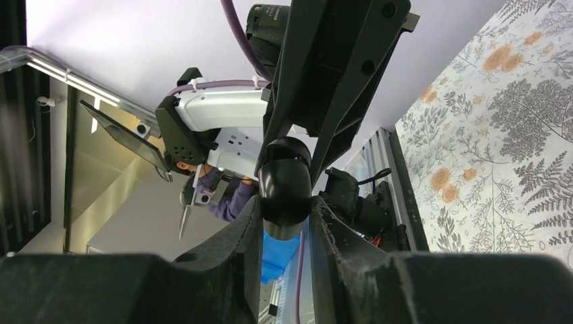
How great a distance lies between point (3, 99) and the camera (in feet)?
7.363

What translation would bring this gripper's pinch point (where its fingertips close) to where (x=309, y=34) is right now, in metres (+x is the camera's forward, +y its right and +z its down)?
(0.020, 0.013, -0.095)

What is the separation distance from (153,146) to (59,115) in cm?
272.3

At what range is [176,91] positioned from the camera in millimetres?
404

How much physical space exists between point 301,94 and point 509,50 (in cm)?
44.3

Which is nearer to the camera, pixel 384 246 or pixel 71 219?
pixel 384 246

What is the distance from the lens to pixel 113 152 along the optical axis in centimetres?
305.0

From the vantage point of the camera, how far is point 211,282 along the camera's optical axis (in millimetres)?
47

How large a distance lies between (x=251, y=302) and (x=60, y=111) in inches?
133.03

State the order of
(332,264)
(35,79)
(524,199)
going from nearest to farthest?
(332,264) → (524,199) → (35,79)

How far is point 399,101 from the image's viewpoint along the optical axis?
2.356ft

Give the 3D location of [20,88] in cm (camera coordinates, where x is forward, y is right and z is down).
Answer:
(231.9, -215.5, -61.5)

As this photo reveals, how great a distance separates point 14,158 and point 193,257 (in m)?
3.536

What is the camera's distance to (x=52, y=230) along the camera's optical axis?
350.7cm

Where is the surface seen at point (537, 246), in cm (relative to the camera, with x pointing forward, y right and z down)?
(29.0, 24.9, 8.1)

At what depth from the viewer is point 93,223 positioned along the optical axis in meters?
3.768

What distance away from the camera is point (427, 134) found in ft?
1.832

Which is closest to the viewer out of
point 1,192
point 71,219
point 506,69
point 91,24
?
point 506,69

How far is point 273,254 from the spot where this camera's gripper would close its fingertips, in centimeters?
80.7

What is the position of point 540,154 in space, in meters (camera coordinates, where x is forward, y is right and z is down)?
(0.331, 0.287, -0.012)

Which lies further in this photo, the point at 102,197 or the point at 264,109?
the point at 102,197

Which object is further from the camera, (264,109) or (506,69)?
(506,69)

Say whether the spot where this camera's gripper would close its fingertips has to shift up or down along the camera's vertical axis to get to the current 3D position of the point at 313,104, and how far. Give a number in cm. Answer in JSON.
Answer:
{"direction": "up", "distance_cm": 6.3}

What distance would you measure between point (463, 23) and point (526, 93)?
0.940 feet

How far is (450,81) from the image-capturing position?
57.0 centimetres

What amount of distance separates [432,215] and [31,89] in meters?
3.156

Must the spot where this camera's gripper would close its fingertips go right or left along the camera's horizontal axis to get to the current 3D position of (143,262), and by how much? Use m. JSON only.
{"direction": "left", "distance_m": 0.016}
